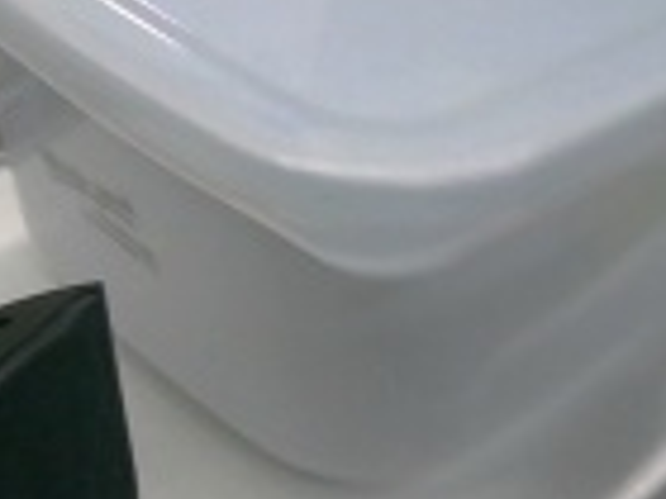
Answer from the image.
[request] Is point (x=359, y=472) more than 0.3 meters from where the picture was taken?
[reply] No
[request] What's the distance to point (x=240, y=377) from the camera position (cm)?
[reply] 17.0 centimeters
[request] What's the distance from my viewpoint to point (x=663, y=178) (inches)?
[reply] 6.6 inches
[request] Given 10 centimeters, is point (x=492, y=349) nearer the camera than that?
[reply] No
